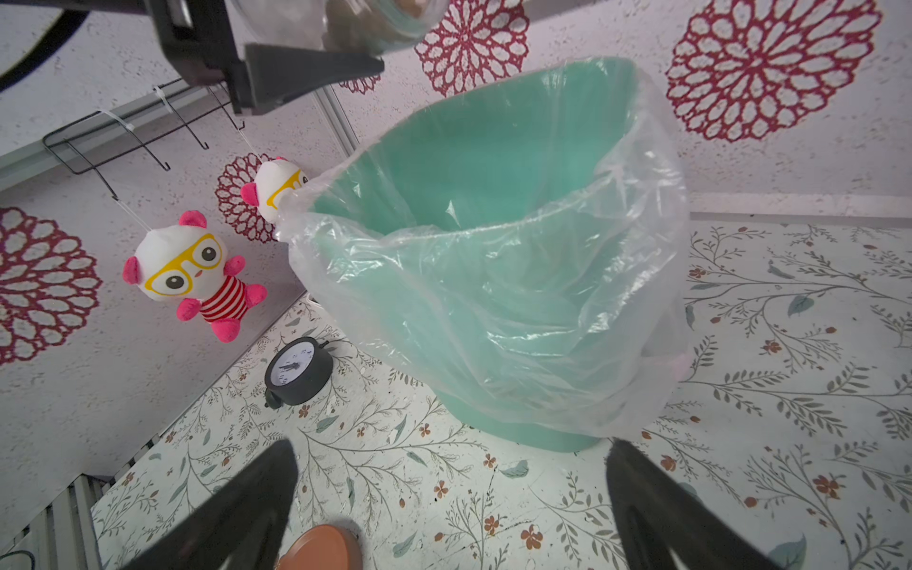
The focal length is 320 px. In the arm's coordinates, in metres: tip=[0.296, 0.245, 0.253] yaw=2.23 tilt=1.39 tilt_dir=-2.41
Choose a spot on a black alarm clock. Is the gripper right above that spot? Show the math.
Black alarm clock: at (297, 371)
Spot straight below the gripper: below the picture
Offset right in the picture ≈ -0.316 m
Offset up in the picture ≈ 0.242 m
Picture right, in the arm's axes = (cos(yaw), sin(yaw)) = (cos(2.23), sin(2.23)) = (-0.612, 0.790)
Picture up, in the arm's axes = (-sin(yaw), cos(yaw)) = (-0.790, -0.612)
Move = offset right × picture right + offset up × picture up = -0.316 × (-0.612, 0.790) + 0.242 × (-0.790, -0.612) = (0.002, -0.398) m
Goal = tip + move = (0.296, 0.245) + (0.002, -0.398) = (0.298, -0.153) m
Length of the move = √(0.002² + (-0.398)²) = 0.398 m
Lined up (within 0.02 m)? 0.398 ≥ 0.02, so no
